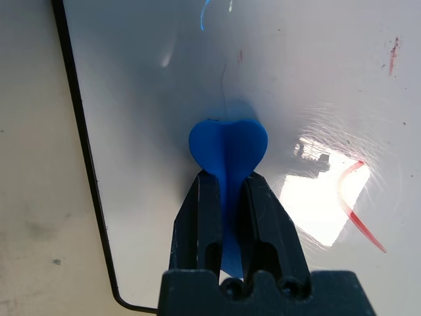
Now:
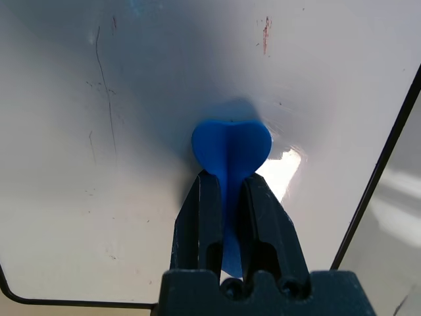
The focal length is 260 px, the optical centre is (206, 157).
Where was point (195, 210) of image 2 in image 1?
on the gripper
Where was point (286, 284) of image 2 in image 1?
on the gripper
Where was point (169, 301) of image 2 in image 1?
on the gripper
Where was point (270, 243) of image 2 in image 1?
on the gripper
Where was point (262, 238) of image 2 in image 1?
on the gripper
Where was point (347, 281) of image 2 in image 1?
on the gripper
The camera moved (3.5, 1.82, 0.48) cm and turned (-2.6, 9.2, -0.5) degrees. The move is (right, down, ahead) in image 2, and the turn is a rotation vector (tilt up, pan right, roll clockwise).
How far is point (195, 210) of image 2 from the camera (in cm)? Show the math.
In image 1: it moves with the camera, so can't triangulate
Estimated depth ≈ 9.1 cm
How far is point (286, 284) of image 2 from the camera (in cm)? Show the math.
In image 1: it moves with the camera, so can't triangulate
Estimated depth ≈ 6.5 cm
